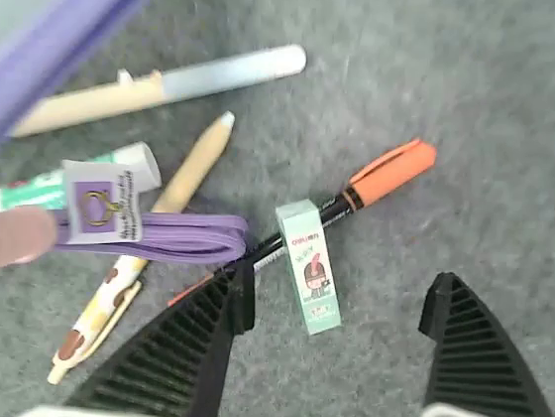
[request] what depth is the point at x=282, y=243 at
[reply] Close to 20.6 cm.
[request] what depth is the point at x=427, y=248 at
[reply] Close to 21.8 cm.
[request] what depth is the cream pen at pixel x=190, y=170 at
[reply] Close to 20.0 cm.
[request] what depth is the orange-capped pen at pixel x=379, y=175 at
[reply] Close to 20.8 cm.
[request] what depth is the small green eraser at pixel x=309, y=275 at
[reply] Close to 19.5 cm.
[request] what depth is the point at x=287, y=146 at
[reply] Close to 21.1 cm.
